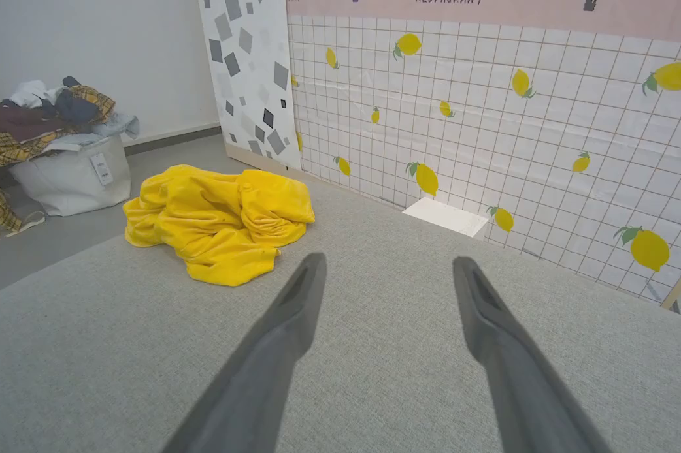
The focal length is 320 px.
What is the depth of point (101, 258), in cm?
37.5
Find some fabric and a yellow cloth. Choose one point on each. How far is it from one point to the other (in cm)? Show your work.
Fabric: pixel (97, 344), depth ~ 26.6 cm
Yellow cloth: pixel (222, 216), depth ~ 36.3 cm
Offset in the image plane ~ 13.2 cm
Depth offset = 36.3 - 26.6 = 9.7 cm
Total distance = sqrt(offset in the image plane**2 + depth offset**2) = sqrt(13.2**2 + 9.7**2) = 16.4 cm
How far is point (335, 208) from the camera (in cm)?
48.5
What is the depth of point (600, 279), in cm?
81.9
